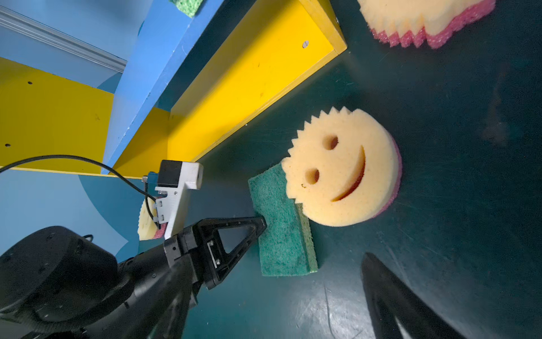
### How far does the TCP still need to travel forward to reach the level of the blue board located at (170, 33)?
Around 18.2 cm

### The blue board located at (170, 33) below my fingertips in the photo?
No

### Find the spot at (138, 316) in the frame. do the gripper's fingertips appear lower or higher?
Higher

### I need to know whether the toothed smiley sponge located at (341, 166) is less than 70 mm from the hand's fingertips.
No

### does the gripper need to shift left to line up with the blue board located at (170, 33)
Yes

